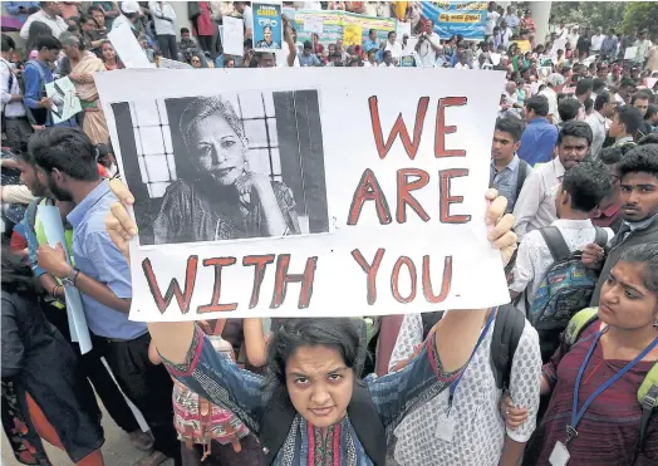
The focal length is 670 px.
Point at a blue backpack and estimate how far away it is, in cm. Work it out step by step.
Position in the image: (561, 289)
Opposite edges: (543, 359), (595, 227)
Apparent size = sqrt((595 - 543)^2 + (359 - 227)^2) = 142 px
Real size ≈ 45.1 cm
Depth = focal length * real size / apparent size = 670 * 45.1 / 142 = 212.8 cm
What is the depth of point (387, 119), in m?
1.23
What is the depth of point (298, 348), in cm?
136.8
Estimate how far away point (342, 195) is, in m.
1.25
